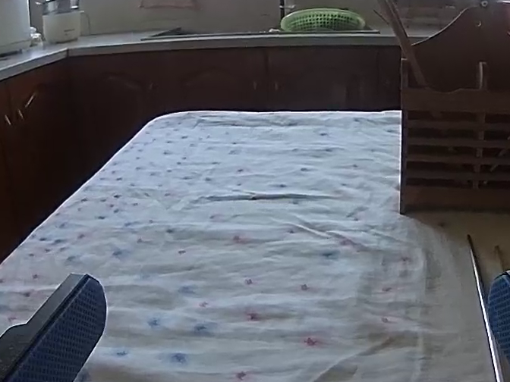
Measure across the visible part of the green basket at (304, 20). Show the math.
Real size ≈ 28.7 cm
Edge pixels: (281, 20), (364, 20)
Apparent size = 364 - 281 = 83 px
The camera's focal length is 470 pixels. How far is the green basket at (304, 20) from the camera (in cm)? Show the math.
Distance from the camera = focal length × real size / apparent size = 470 × 28.7 / 83 = 162.5 cm
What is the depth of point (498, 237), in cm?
36.2
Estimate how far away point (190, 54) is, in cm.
147.0
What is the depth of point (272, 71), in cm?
147.6
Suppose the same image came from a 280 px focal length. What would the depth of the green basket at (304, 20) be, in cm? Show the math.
Distance from the camera = focal length × real size / apparent size = 280 × 28.7 / 83 = 96.8 cm
